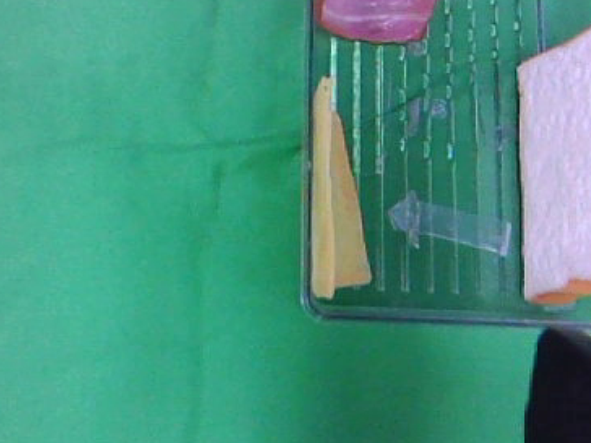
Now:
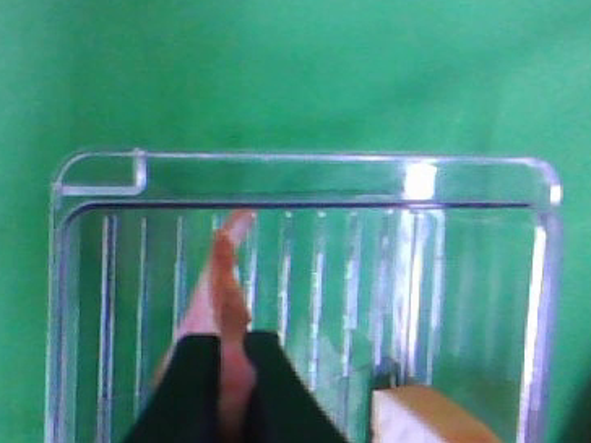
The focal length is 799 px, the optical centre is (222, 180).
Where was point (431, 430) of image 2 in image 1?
[551, 55]
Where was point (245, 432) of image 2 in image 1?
on the gripper
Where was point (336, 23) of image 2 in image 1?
out of view
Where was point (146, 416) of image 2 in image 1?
on the gripper
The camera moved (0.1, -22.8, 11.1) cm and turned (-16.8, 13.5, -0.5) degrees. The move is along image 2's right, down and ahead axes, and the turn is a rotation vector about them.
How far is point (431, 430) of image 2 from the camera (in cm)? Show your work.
Same point in image 1: (551, 55)
Lens distortion: small
Without the rotation = (551, 55) rotated by (16.8, -13.5, 0.5) degrees = (367, -185)
Shift in y = -185 − 430 = -615 px
Pixels from centre = -185 − 180 = -365 px
Depth = (focal length × move down − pixels from centre × move ahead) / shift = (799 × (-22.8) − (-365) × 11.1) / (-615) = (-18217.2 − (-4051.5)) / (-615) = -14165.7 / (-615) = 23.0 cm
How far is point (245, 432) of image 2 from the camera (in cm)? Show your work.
Same point in image 1: it moves with the camera, so can't triangulate
Depth by eye ≈ 9.4 cm
